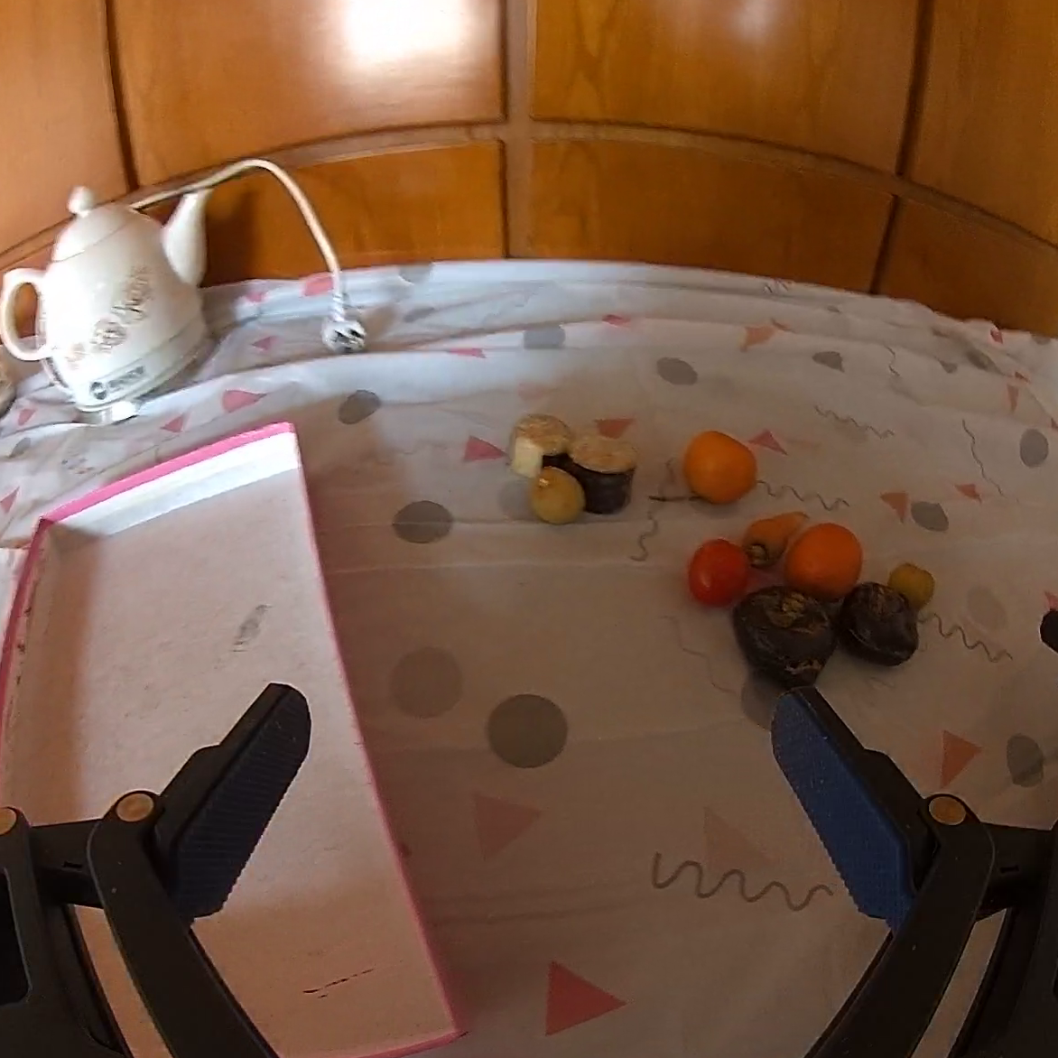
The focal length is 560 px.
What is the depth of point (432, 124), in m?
0.370
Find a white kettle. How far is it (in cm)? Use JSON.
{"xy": [120, 310], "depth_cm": 30.7}
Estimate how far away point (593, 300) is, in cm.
43.4
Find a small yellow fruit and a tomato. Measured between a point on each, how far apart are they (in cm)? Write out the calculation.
Small yellow fruit: pixel (556, 496), depth ≈ 26.5 cm
Tomato: pixel (717, 566), depth ≈ 23.3 cm
Offset in the image plane ≈ 7.6 cm
Depth offset = 26.5 − 23.3 = 3.2 cm
Straight-line distance = √(offset in the image plane² + depth offset²) = √(7.6² + 3.2²) = 8.2 cm
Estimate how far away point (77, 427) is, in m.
0.345
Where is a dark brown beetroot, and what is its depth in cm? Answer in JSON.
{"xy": [782, 627], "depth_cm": 20.6}
